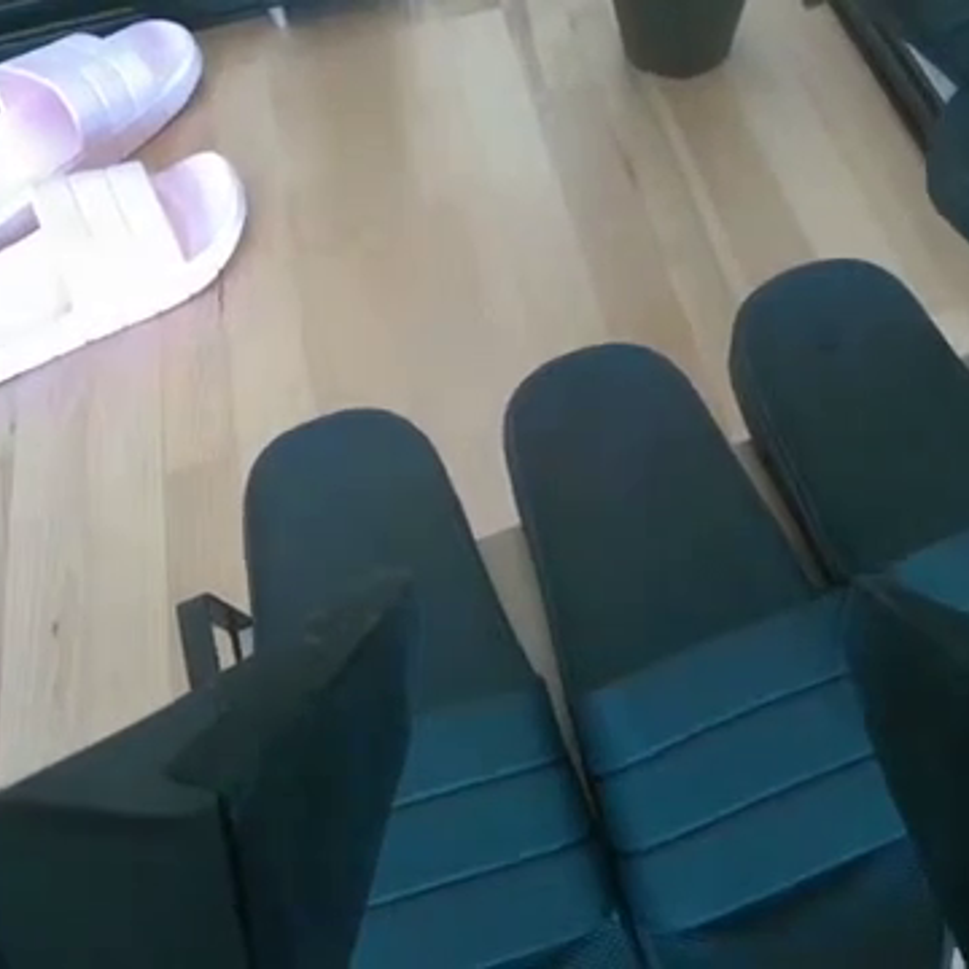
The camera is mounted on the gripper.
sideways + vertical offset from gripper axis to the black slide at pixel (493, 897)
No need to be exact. 3 cm to the left, 11 cm down
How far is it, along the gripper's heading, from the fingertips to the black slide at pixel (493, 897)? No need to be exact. 6 cm
